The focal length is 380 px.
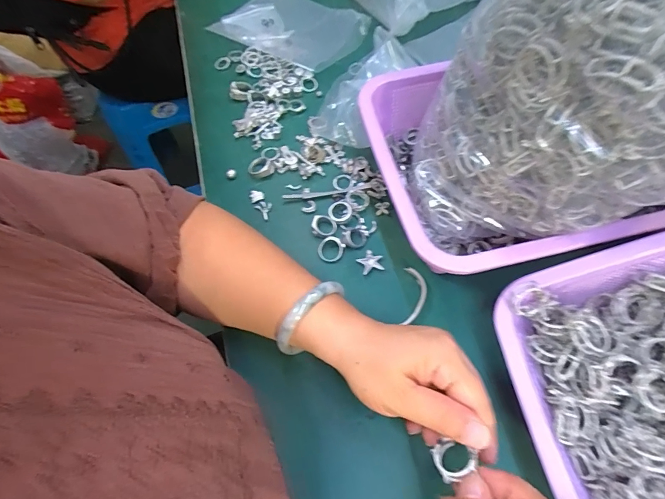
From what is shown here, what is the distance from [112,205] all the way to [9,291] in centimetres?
9.8

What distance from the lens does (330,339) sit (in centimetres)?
26.2

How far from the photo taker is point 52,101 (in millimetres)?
1285

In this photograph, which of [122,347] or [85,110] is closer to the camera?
[122,347]

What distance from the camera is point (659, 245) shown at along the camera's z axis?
0.26 meters

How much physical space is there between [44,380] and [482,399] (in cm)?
23.0

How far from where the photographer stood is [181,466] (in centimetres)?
19.4

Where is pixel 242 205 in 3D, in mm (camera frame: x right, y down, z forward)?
(-97, -48, 407)

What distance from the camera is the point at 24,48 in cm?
110.8

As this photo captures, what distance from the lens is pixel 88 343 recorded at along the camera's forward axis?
19.0cm

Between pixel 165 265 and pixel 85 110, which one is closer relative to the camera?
pixel 165 265

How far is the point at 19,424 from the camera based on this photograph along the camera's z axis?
155 mm

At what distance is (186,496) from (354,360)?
117mm

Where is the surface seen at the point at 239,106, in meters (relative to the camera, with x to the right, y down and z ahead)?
(-0.118, -0.180, 0.475)

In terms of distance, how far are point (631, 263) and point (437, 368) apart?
168 millimetres

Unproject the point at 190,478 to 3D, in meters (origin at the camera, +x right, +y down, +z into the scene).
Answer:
(-0.074, 0.119, 0.195)

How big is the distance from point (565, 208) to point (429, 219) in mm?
99

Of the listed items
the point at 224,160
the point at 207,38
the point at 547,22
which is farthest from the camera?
the point at 207,38

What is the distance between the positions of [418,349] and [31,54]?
1.47m

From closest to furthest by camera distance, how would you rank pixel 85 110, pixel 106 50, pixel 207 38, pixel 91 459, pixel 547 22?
pixel 91 459, pixel 547 22, pixel 207 38, pixel 106 50, pixel 85 110

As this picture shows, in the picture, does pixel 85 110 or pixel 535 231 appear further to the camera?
pixel 85 110

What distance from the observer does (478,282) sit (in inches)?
13.66

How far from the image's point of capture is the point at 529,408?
268mm
